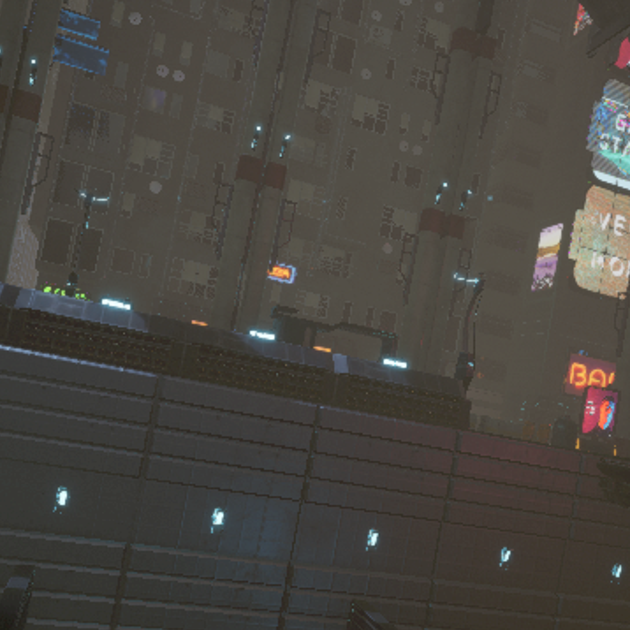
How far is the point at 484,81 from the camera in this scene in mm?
30210

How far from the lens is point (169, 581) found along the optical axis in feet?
60.3

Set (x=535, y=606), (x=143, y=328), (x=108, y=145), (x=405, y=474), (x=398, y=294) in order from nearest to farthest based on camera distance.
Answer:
(x=143, y=328) < (x=405, y=474) < (x=535, y=606) < (x=108, y=145) < (x=398, y=294)

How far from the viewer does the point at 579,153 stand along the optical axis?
39.5 meters

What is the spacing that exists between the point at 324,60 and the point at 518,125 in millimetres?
14964

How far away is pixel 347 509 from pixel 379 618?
3935 mm

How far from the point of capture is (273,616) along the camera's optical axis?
19.6m

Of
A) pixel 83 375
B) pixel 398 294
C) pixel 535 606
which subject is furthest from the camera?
pixel 398 294

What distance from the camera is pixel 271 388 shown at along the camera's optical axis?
2098cm

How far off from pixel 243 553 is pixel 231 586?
4.05ft

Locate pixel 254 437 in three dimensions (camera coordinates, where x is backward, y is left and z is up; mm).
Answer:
(-19991, 2277, -4512)

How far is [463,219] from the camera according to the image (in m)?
29.1

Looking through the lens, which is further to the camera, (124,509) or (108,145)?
(108,145)

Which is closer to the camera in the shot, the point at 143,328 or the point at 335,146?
the point at 143,328

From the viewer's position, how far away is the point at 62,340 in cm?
1853

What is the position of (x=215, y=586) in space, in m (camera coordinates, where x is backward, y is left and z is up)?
(-18.93, 3.59, -9.77)

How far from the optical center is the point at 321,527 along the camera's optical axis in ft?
68.0

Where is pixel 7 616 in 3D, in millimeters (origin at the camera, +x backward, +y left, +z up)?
(-13469, 8260, -8119)

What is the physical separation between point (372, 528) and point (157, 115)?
24.1m

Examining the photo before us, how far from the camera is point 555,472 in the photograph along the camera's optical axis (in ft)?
80.0

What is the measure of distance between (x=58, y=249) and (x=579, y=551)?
27762 millimetres

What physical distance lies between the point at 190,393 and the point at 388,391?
7946mm

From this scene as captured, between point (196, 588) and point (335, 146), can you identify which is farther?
point (335, 146)
